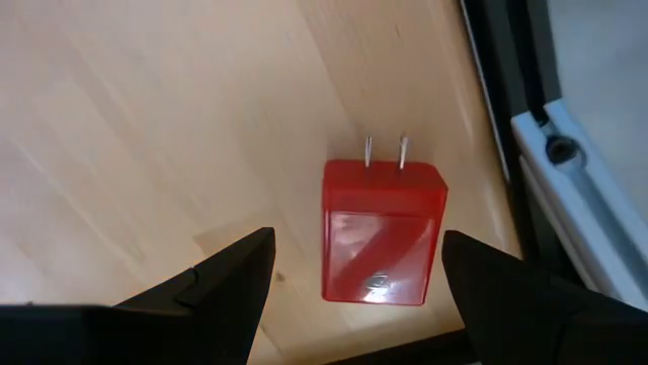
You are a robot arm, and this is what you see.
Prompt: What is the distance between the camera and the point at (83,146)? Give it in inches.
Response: About 5.6 inches from the camera.

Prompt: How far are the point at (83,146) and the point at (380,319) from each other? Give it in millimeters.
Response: 167 millimeters or so.

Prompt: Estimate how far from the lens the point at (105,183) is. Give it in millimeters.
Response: I'd say 150 millimeters.

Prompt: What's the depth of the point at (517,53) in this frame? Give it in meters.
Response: The camera is 0.116 meters from the point at (517,53).

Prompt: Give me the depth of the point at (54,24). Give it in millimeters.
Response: Roughly 122 millimeters.

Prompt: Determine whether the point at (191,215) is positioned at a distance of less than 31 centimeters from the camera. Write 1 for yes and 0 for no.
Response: 1

